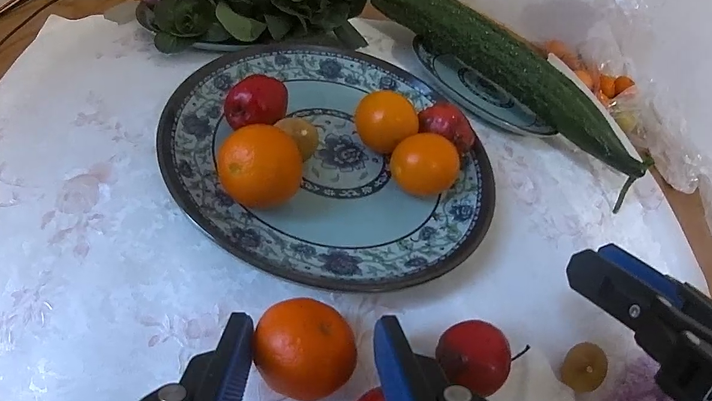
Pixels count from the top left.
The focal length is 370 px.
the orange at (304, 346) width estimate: 1.3 inches
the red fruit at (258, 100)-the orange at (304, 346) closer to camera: the orange
